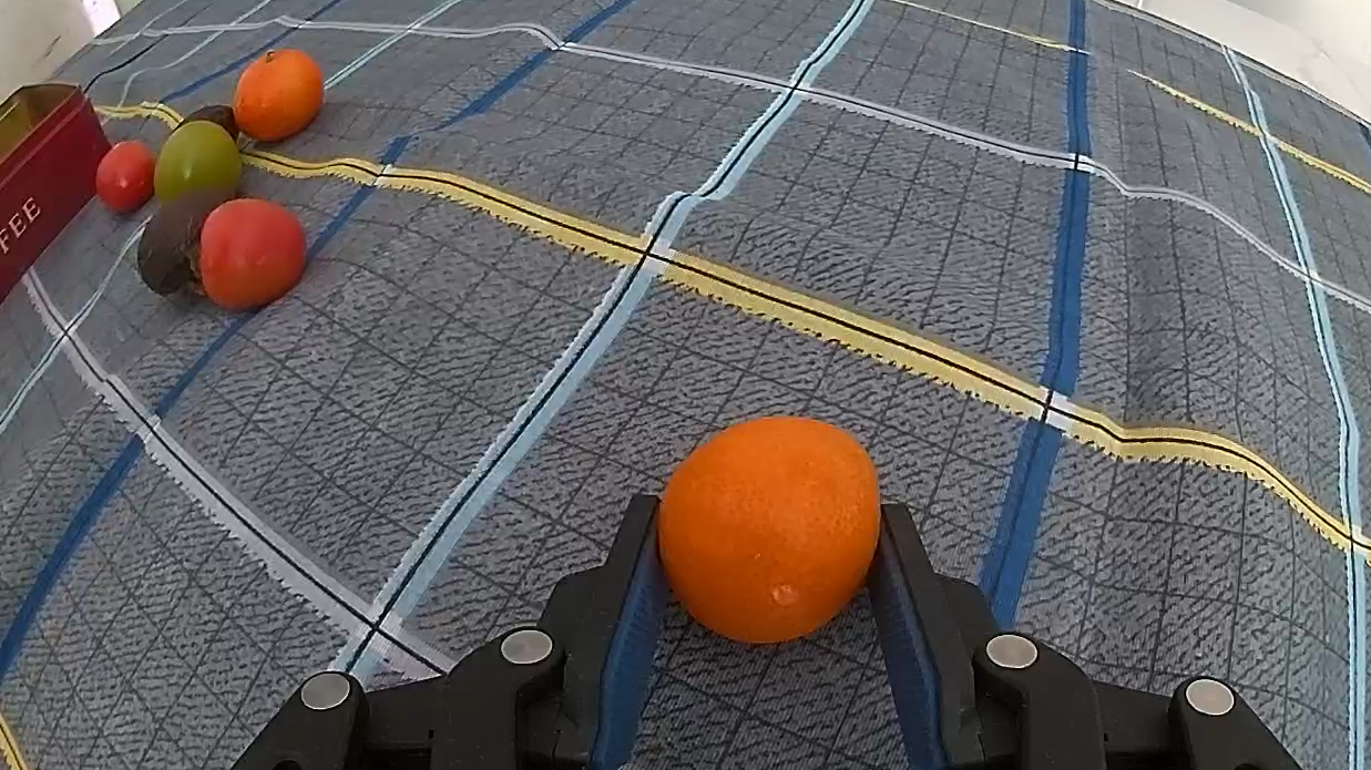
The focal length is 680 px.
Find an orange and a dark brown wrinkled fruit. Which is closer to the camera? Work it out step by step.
Orange: at (771, 509), depth ≈ 10.3 cm
Dark brown wrinkled fruit: at (181, 234), depth ≈ 14.9 cm
Depths: 10.3 < 14.9
Closer: orange
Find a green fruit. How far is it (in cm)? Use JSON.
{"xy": [198, 158], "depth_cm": 17.1}
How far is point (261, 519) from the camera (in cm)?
12.3
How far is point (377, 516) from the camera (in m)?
0.127
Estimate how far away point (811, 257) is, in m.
0.181
